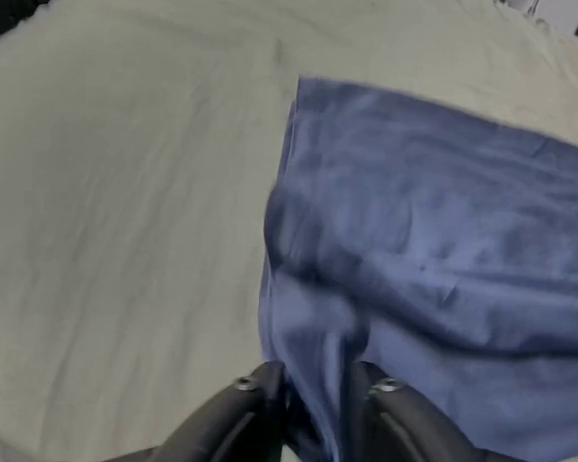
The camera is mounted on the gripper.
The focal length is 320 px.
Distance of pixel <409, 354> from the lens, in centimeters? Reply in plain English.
Pixel <409, 354> appears at a camera distance of 14.4 centimeters.

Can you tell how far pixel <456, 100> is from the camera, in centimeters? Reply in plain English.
The range from the camera to pixel <456, 100> is 27.3 centimeters.

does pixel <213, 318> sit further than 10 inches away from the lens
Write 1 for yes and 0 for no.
0

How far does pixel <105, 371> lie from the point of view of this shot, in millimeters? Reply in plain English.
The range from the camera to pixel <105, 371> is 135 millimeters.

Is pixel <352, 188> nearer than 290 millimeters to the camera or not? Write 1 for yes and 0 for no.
1

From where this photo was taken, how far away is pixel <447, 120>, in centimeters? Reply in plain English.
The depth of pixel <447, 120> is 24.8 centimeters.

